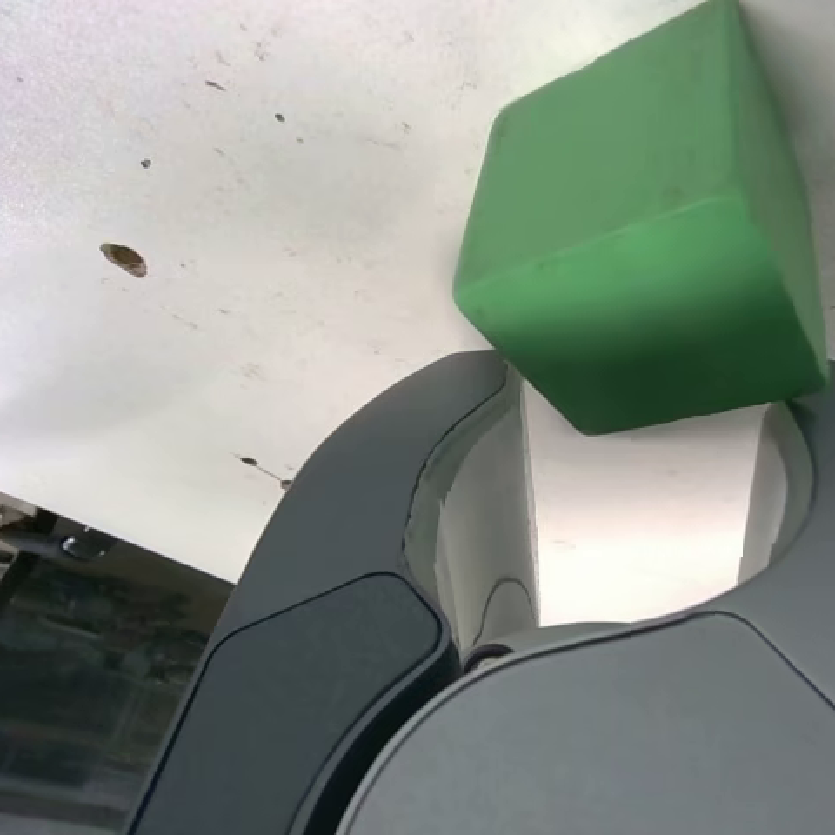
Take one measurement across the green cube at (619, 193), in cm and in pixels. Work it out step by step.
True size ≈ 5.2 cm
Endpoints: (594, 62), (664, 421)
Size in pixels = √((664 - 594)² + (421 - 62)²) = 366 px
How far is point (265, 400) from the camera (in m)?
0.20
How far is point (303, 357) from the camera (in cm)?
17.8
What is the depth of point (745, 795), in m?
0.05
